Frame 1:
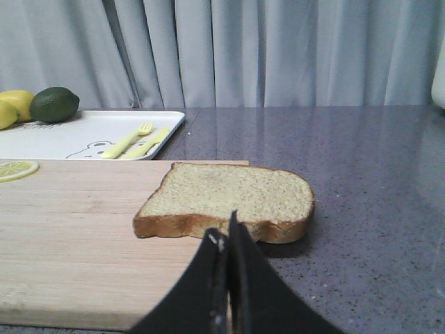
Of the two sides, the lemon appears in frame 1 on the left.
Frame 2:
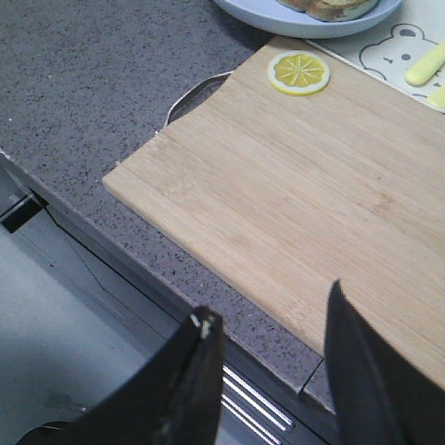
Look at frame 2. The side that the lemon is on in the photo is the right.
